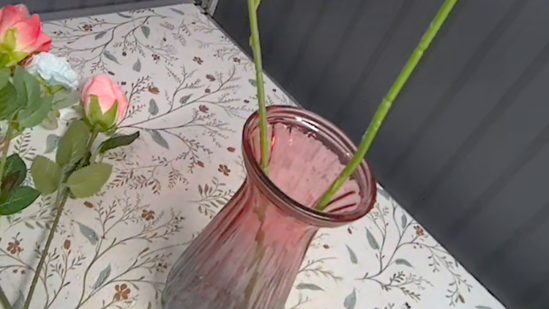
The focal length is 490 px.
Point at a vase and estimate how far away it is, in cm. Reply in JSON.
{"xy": [232, 277], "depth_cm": 36.8}
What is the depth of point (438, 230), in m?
0.72
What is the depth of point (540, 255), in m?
0.63
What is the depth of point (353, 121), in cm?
79.1
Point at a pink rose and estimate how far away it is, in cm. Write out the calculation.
Position in the image: (17, 39)
Edge pixels: (1, 8), (23, 60)
Apparent span = √((23 − 1)² + (60 − 8)²) = 56 px
Physical span ≈ 6.0 cm
Distance = focal length × physical span ÷ apparent span = 490 × 6.0 ÷ 56 = 52.5 cm
